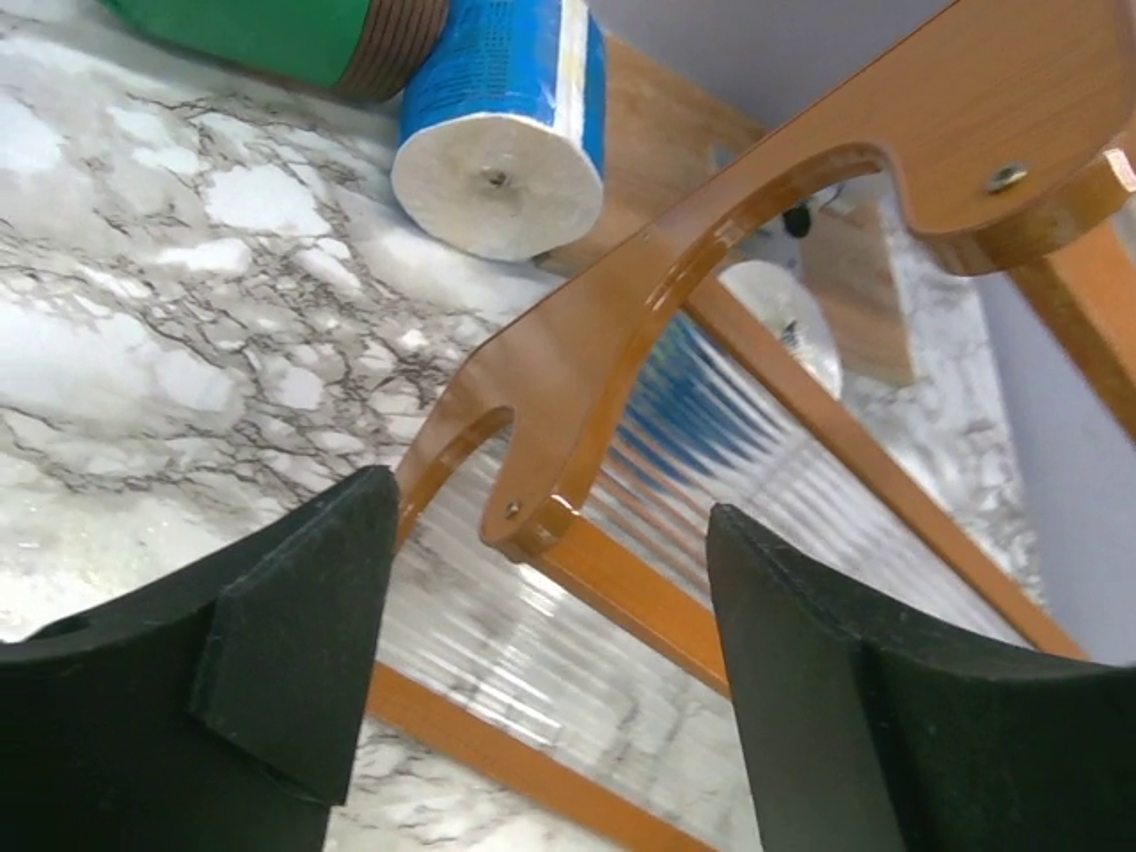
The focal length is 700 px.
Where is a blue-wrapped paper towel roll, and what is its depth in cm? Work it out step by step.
Location: (499, 160)
Edge pixels: (402, 130), (602, 130)
Apparent size = 602 − 402 = 200 px
Real size ≈ 9.9 cm
Distance from the camera = focal length × real size / apparent size = 700 × 9.9 / 200 = 34.6 cm
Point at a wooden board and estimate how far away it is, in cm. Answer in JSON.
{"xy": [668, 125], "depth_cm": 55.0}
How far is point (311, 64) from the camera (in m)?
0.334
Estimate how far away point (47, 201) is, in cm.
28.8
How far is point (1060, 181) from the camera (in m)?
0.116
